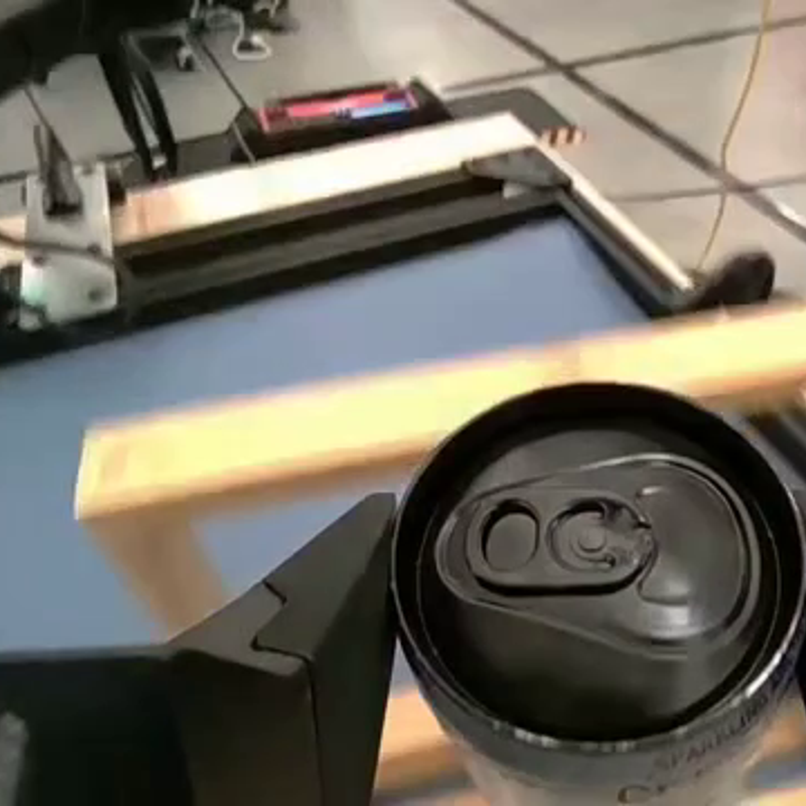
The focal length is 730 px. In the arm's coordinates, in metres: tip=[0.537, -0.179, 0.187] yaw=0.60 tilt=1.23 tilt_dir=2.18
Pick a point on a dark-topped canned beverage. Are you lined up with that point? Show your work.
Dark-topped canned beverage: pixel (576, 549)
Spot straight below the gripper: (585, 529)
Gap right in the picture ≈ -0.003 m
Gap up in the picture ≈ -0.015 m
Picture right, in the arm's axes = (cos(yaw), sin(yaw)) = (cos(0.60), sin(0.60)) = (0.825, 0.565)
Picture up, in the arm's axes = (-sin(yaw), cos(yaw)) = (-0.565, 0.825)
Move = gap right × picture right + gap up × picture up = -0.003 × (0.825, 0.565) + (-0.015) × (-0.565, 0.825) = (0.006, -0.014) m
Goal = tip + move = (0.537, -0.179) + (0.006, -0.014) = (0.543, -0.193) m
Length of the move = √(0.006² + (-0.014)²) = 0.015 m
Lined up (within 0.02 m)? 0.015 < 0.02, so yes
